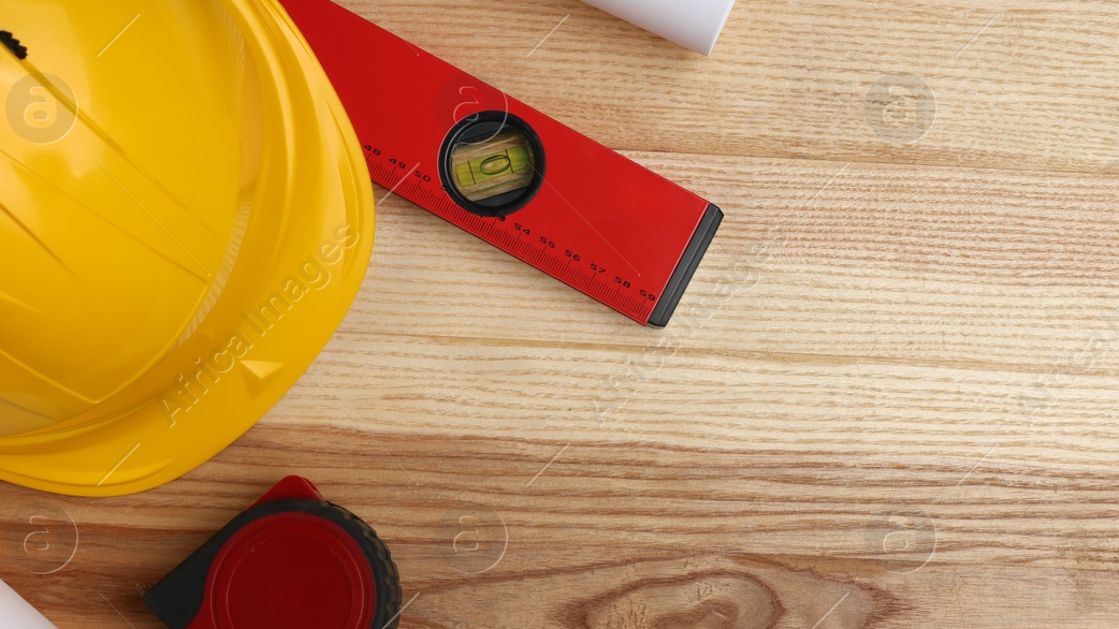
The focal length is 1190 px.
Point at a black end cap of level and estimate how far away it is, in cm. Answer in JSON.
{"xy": [686, 266], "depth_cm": 41.5}
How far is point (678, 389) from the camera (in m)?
0.42
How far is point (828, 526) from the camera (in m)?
0.42
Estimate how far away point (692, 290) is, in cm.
42.0
